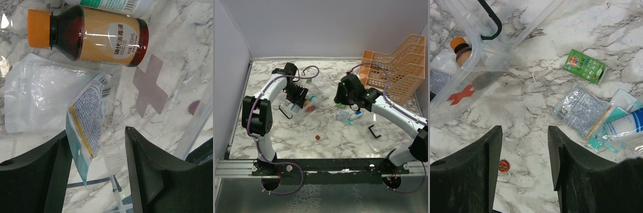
The distance separating the medicine kit at pixel 438,110 and the red cross at pixel 461,94 is roughly 0.043m.
In terms of distance to the camera, between pixel 451,148 and pixel 606,8 the larger belongs to pixel 451,148.
Seen from the camera, pixel 528,103 lies at a depth of 0.326m.
From the viewpoint of this photo, the medicine kit at pixel 438,110 is 0.272m away.
The vector from pixel 431,108 to pixel 550,69 has a length of 0.195m.
The distance between the lens and the red cross at pixel 461,94 is 0.290m.
In the real scene, pixel 606,8 and pixel 527,25 are separated by 0.128m, point to point.
Pixel 431,108 appears at a camera distance of 0.242m.
